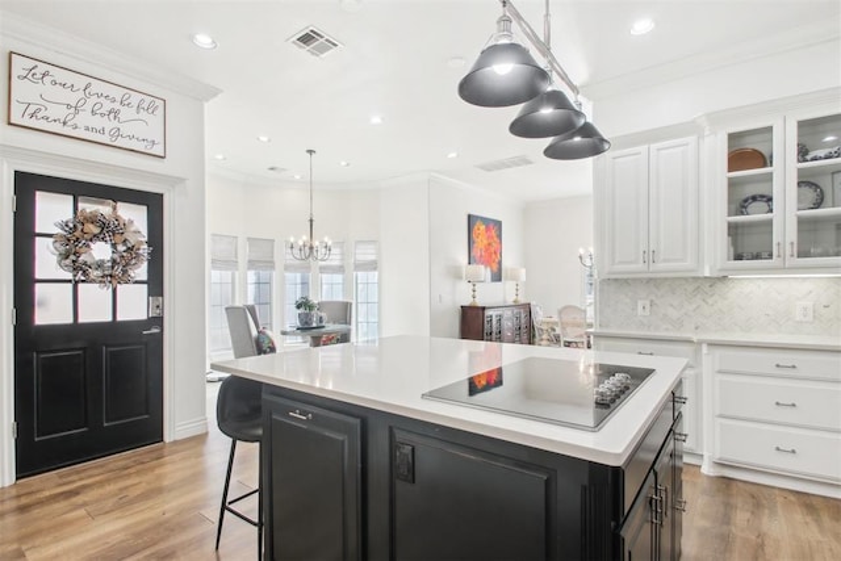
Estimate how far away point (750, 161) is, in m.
3.037
